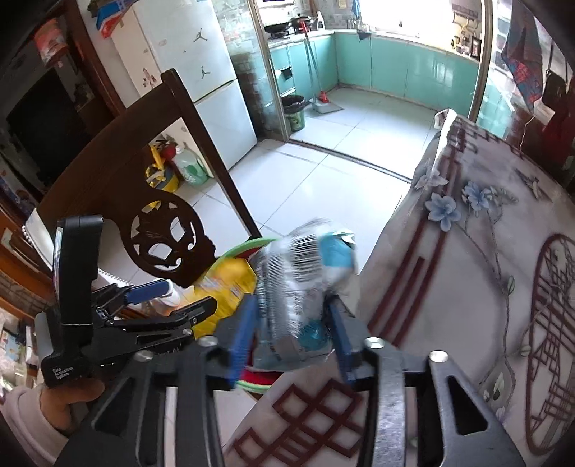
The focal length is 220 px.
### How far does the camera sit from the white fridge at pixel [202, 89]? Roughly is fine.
Around 104 cm.

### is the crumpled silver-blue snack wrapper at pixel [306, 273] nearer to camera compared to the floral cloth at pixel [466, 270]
yes

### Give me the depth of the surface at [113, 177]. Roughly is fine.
Approximately 27 cm.

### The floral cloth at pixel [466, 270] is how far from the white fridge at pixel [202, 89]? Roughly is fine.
approx 148 cm

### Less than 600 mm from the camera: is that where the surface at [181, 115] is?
yes

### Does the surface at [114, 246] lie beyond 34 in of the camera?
yes

